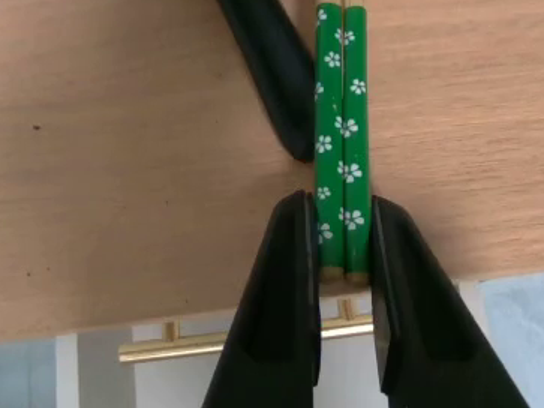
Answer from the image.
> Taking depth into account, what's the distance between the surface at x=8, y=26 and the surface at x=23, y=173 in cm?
5 cm
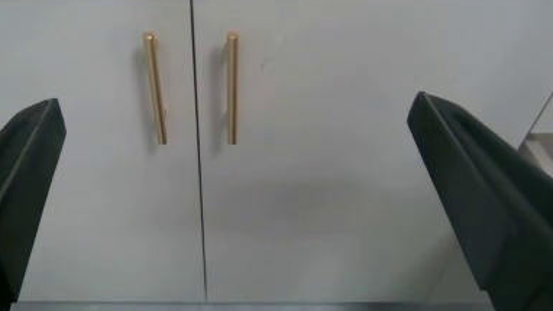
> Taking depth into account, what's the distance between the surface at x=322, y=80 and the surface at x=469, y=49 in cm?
14 cm
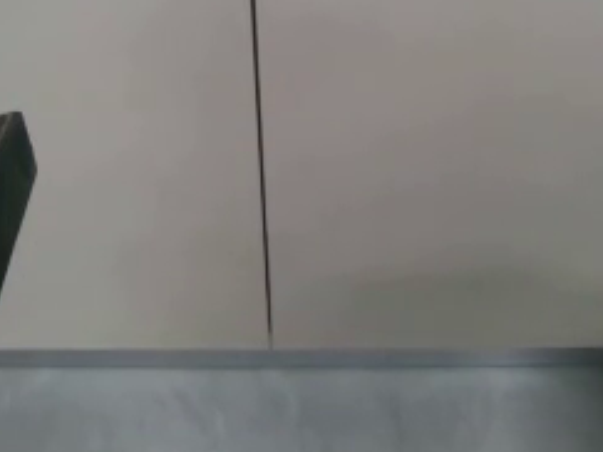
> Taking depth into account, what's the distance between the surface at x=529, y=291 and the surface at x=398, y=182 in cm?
16 cm
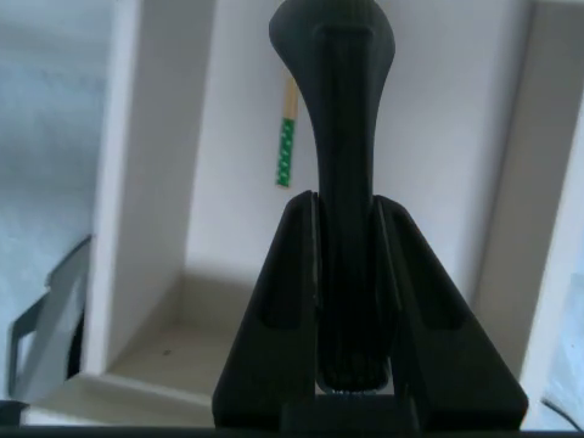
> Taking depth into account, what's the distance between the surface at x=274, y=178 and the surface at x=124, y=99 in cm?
17 cm
